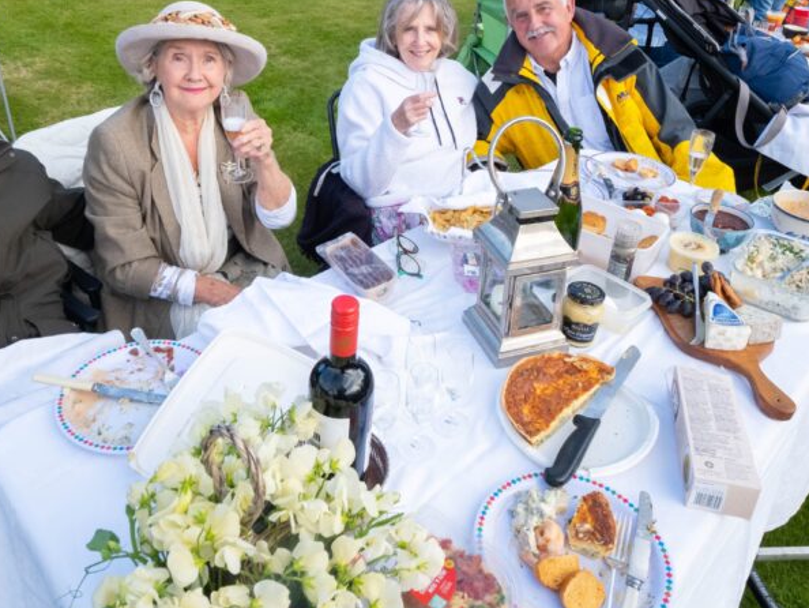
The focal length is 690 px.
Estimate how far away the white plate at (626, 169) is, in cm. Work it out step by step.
Edge pixels: (586, 169), (676, 175)
True span: about 36.6 cm
Apparent span = sqrt((676 - 586)^2 + (175 - 169)^2) = 90 px
Depth = focal length * true span / apparent span = 690 * 36.6 / 90 = 280.6 cm
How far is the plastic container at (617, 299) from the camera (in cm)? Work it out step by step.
Edge pixels: (568, 273), (648, 311)
True span: about 25.8 cm
Apparent span = sqrt((648 - 568)^2 + (311 - 273)^2) = 89 px
Depth = focal length * true span / apparent span = 690 * 25.8 / 89 = 200.0 cm
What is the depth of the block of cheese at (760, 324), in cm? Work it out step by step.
Edge pixels: (740, 317), (782, 318)
True span: about 11.0 cm
Apparent span = sqrt((782 - 740)^2 + (318 - 317)^2) = 42 px
Depth = focal length * true span / apparent span = 690 * 11.0 / 42 = 180.7 cm
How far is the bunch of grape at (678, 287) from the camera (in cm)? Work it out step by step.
Edge pixels: (651, 301), (713, 269)
True span: about 19.7 cm
Apparent span = sqrt((713 - 651)^2 + (301 - 269)^2) = 70 px
Depth = focal length * true span / apparent span = 690 * 19.7 / 70 = 194.2 cm
